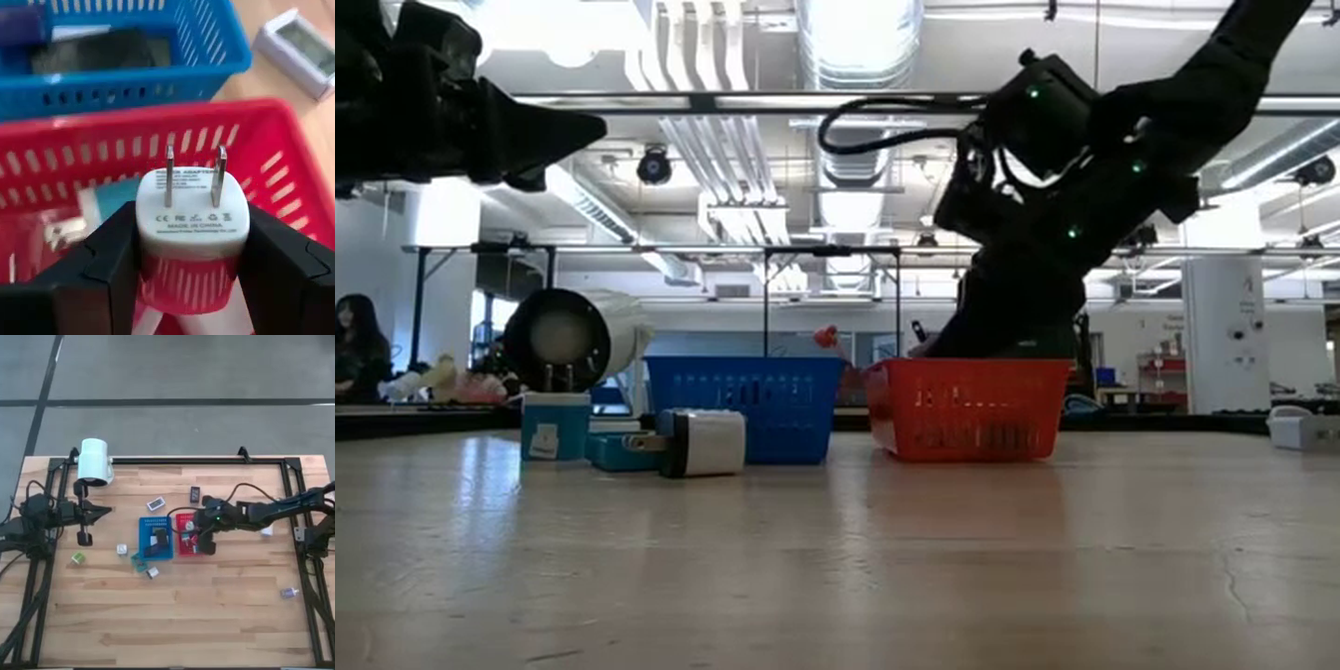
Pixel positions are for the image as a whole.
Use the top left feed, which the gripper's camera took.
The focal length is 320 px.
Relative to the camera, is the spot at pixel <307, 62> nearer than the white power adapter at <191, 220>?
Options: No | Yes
No
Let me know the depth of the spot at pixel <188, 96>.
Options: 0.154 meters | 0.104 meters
0.154 meters
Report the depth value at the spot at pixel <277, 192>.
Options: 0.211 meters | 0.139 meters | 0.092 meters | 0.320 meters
0.139 meters
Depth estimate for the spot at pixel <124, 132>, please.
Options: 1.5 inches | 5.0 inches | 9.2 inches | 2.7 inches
5.0 inches
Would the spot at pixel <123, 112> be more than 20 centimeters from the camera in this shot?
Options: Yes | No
No
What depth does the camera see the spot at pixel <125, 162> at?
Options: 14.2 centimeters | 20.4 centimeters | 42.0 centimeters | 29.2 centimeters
14.2 centimeters
